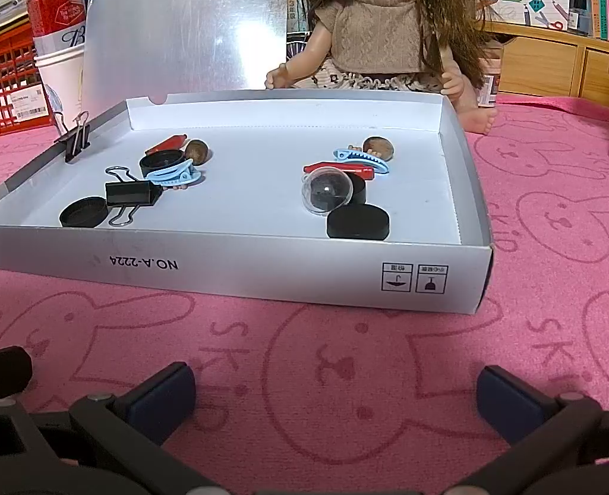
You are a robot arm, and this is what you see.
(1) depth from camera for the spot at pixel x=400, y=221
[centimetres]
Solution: Close to 24.4 cm.
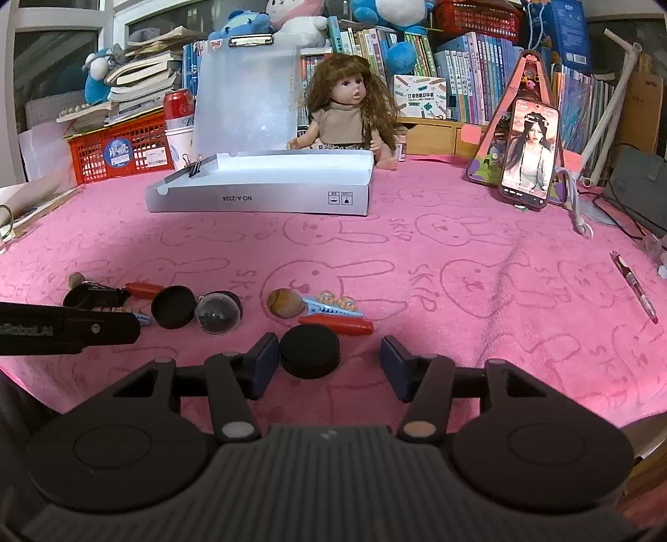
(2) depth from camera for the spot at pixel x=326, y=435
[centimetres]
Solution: Close to 5.5 cm.
